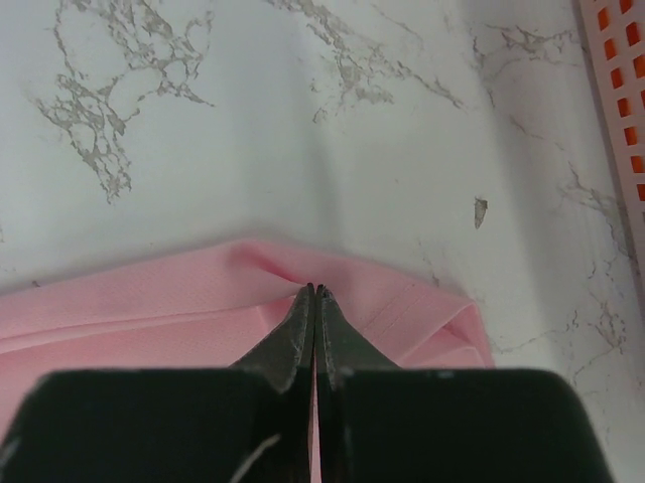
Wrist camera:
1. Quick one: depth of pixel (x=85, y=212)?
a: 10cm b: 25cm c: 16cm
c
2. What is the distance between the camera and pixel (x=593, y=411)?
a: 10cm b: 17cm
b
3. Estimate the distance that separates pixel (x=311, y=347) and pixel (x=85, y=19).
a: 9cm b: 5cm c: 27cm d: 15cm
d
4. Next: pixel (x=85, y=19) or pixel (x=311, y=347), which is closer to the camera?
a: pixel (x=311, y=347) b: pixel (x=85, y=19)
a
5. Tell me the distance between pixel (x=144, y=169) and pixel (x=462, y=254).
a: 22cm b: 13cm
b
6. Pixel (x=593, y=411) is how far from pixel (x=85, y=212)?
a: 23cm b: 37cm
a
